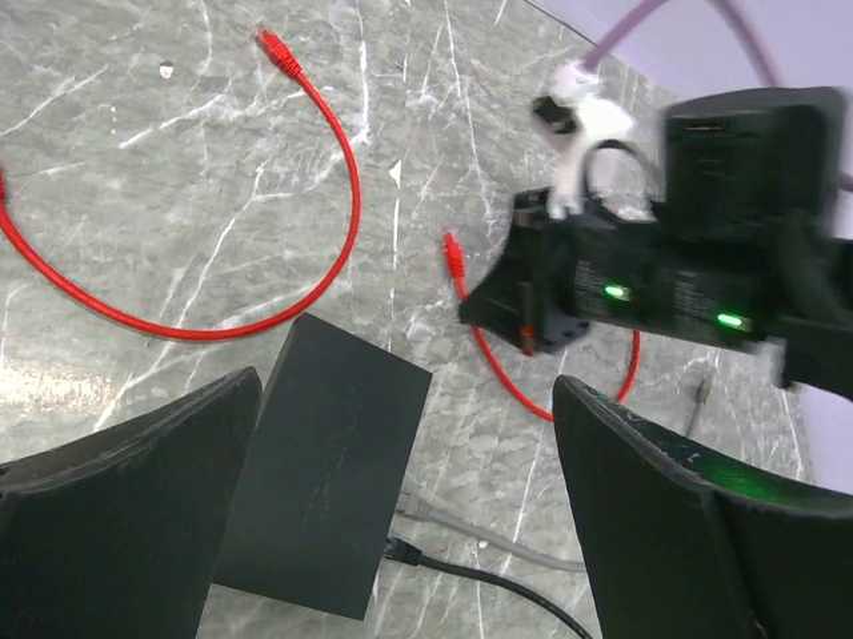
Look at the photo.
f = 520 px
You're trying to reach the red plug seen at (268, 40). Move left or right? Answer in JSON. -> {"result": "left"}
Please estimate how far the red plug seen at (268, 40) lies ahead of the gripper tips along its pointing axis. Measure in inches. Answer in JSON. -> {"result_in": 12.9}
